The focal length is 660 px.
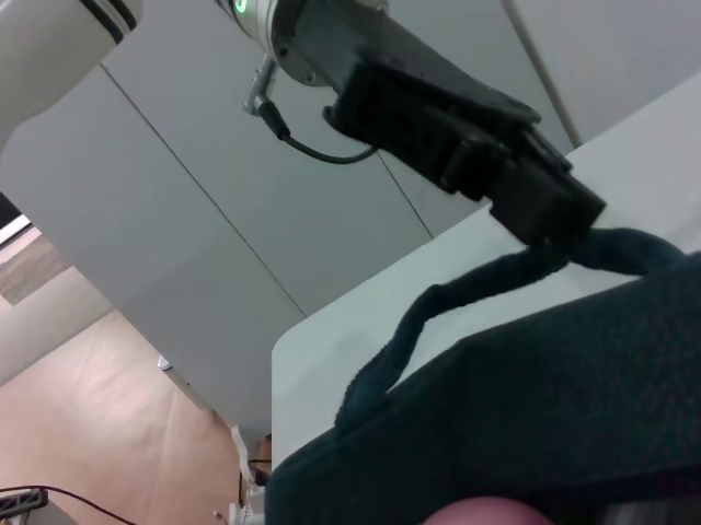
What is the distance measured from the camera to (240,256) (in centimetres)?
153.6

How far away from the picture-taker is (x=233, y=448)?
194.9 centimetres

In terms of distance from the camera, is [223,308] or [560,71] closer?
[560,71]

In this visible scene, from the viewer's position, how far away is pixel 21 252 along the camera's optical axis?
17.637ft

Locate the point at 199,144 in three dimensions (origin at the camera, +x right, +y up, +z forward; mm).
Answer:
(-331, 252, 1397)

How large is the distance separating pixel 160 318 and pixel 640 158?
4.118 feet

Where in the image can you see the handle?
(434,299)

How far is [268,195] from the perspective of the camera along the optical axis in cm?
146.6

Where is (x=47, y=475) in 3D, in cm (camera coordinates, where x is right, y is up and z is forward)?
(-110.7, -75.4, 239.3)

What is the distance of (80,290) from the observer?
381.6 centimetres

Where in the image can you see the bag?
[526,416]

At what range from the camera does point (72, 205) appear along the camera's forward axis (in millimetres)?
1443

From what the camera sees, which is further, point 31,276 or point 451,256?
point 31,276

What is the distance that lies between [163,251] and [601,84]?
0.97m

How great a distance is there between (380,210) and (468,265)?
87.8 centimetres

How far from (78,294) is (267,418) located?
241.6 cm

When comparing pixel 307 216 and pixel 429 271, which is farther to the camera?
pixel 307 216

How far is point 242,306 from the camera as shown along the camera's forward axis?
1607 millimetres

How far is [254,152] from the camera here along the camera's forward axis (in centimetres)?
141.5
